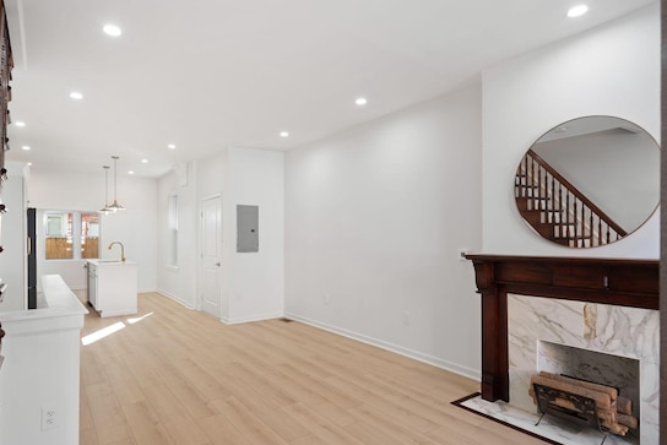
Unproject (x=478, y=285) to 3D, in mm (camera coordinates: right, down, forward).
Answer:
(1221, 532, 3324)

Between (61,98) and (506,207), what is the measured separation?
4.58 meters

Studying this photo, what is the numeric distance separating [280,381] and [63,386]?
76.3 inches

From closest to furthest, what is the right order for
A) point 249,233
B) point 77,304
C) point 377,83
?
point 77,304, point 377,83, point 249,233

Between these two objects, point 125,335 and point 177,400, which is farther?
point 125,335

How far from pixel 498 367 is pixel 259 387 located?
6.80ft

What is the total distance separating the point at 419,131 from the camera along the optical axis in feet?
14.4

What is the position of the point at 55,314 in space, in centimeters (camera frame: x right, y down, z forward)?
(-153, 51, 203)

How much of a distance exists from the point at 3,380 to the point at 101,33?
94.5 inches

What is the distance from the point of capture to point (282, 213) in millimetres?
6642

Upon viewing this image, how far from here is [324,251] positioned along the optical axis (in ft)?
18.8

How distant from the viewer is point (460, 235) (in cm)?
391

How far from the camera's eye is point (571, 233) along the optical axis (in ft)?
9.59

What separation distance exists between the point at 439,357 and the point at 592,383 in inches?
56.4

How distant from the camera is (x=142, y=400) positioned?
10.4 ft

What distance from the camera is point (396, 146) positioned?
466 centimetres

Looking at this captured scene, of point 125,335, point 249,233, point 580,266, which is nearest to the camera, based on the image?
point 580,266

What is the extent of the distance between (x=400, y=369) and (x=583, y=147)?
256 centimetres

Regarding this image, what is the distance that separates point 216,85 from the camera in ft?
12.5

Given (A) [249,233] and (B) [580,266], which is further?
(A) [249,233]

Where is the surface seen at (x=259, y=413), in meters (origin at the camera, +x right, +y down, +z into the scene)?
(-0.58, 1.50, 2.95)

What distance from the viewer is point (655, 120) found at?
8.47 ft

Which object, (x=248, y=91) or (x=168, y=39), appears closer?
(x=168, y=39)
